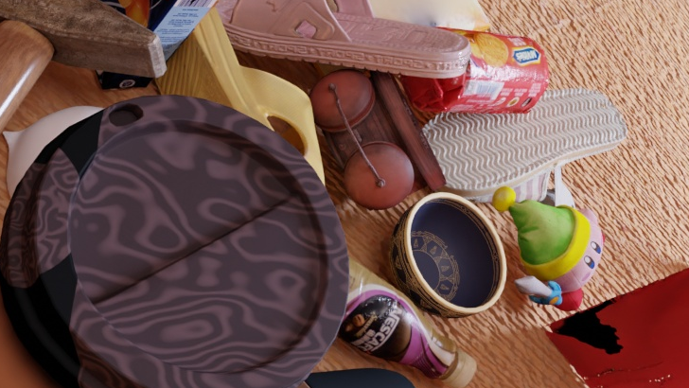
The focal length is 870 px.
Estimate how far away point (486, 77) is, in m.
0.785
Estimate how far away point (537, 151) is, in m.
0.882
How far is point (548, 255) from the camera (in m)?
0.797
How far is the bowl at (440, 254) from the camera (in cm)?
78.0
